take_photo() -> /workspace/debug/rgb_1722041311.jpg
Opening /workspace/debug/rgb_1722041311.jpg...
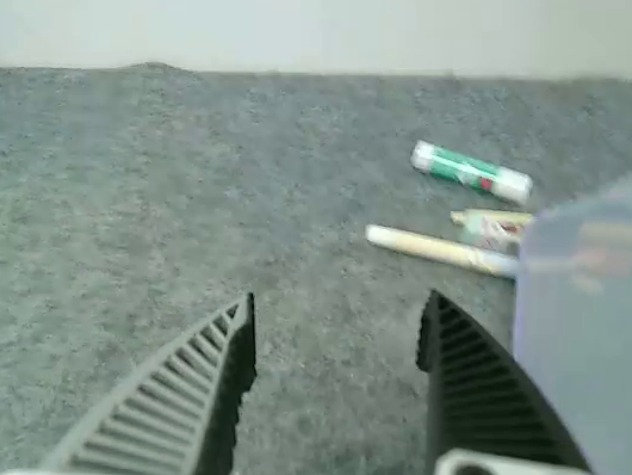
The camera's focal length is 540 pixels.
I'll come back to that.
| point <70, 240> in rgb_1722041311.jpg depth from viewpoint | 269 mm. |
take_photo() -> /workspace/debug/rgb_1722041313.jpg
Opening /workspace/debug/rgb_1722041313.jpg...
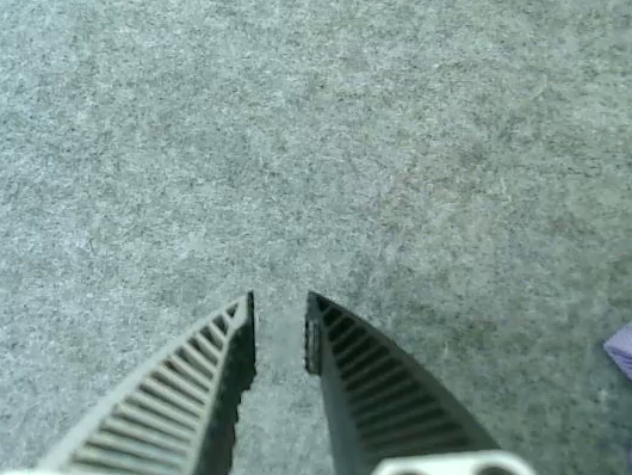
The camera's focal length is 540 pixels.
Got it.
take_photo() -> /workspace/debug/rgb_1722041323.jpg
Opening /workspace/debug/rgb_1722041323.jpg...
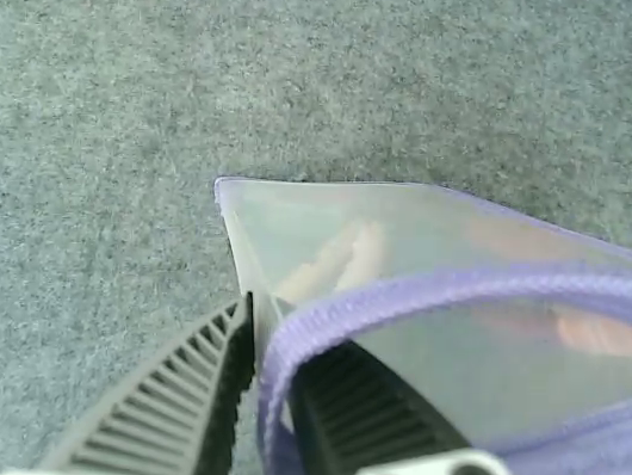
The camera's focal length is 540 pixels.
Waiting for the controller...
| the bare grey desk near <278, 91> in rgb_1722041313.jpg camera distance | 206 mm. |
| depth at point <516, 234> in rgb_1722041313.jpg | 199 mm. |
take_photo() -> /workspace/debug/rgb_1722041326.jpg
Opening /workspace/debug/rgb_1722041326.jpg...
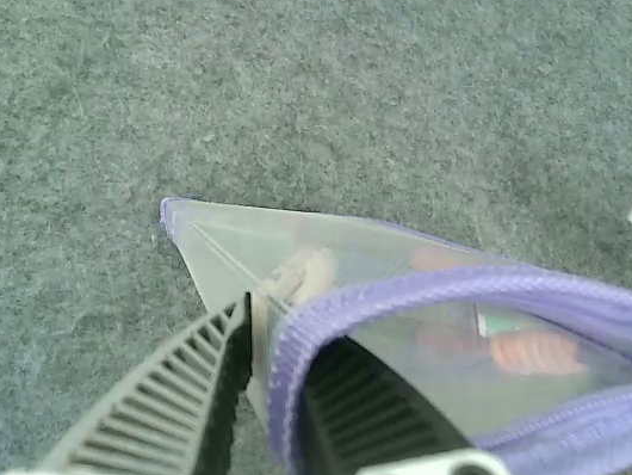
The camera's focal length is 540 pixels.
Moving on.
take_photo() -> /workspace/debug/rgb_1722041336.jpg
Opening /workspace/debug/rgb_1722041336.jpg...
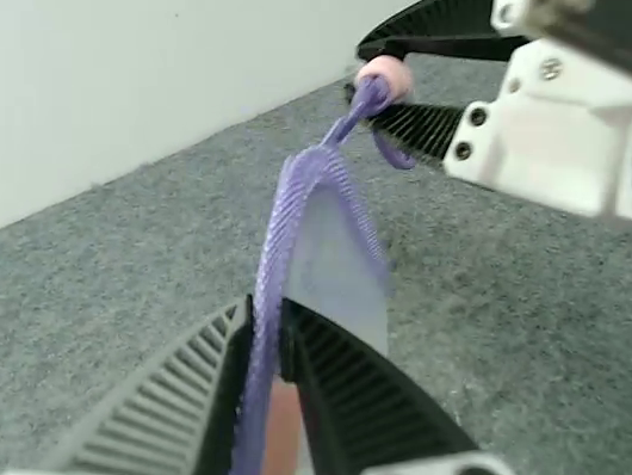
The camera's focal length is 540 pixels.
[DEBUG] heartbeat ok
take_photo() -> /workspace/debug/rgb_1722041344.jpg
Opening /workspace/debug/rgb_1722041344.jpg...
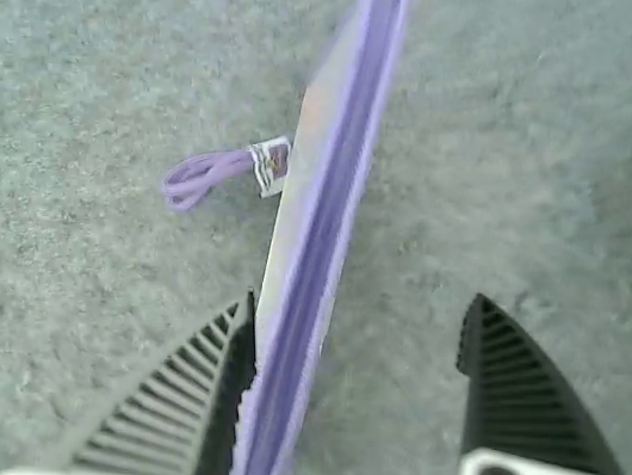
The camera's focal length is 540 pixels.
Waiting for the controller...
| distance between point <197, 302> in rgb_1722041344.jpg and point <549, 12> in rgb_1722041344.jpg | 250 mm. |
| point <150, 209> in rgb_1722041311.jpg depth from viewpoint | 289 mm. |
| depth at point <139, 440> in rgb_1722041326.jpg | 90 mm. |
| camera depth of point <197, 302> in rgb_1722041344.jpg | 257 mm. |
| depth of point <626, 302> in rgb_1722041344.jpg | 297 mm. |
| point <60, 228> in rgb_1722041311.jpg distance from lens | 272 mm. |
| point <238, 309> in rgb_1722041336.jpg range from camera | 125 mm. |
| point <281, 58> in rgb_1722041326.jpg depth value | 292 mm. |
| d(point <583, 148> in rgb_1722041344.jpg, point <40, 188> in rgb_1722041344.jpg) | 284 mm. |
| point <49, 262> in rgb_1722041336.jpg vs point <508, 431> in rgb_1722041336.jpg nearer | Point <508, 431> in rgb_1722041336.jpg. |
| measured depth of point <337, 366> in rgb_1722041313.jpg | 106 mm. |
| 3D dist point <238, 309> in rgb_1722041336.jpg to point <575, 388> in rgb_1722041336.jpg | 252 mm. |
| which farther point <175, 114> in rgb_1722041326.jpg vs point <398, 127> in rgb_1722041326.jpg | Point <398, 127> in rgb_1722041326.jpg. |
